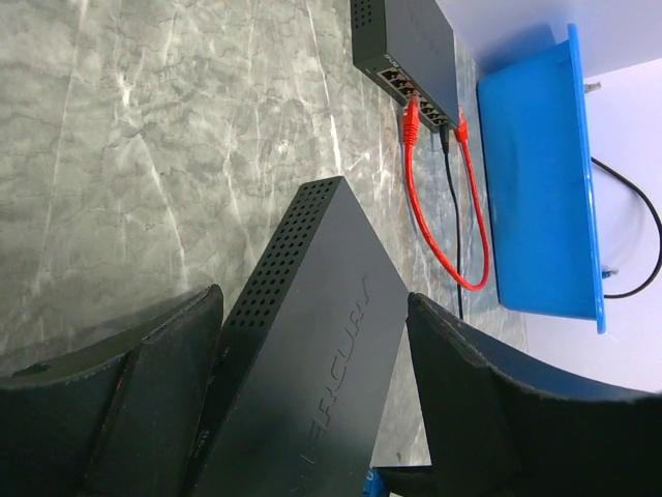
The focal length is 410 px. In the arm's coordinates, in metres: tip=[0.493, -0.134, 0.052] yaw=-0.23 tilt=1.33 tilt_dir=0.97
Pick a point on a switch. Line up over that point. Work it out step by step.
Switch: pixel (311, 343)
Spot straight below the gripper: (288, 301)
Gap right in the image ≈ 0.016 m
Gap up in the image ≈ -0.016 m
Image right, in the arm's axes = (cos(yaw), sin(yaw)) = (cos(-0.23), sin(-0.23)) = (0.974, -0.228)
Image up, in the arm's axes = (-sin(yaw), cos(yaw)) = (0.228, 0.974)
Move = gap right × image right + gap up × image up = 0.016 × (0.974, -0.228) + (-0.016) × (0.228, 0.974) = (0.012, -0.019) m
New position = tip + move = (0.493, -0.134) + (0.012, -0.019) = (0.505, -0.153) m
Distance to move = √(0.012² + (-0.019)²) = 0.022 m
Lined up already (within 0.02 m)? 0.022 ≥ 0.02, so no
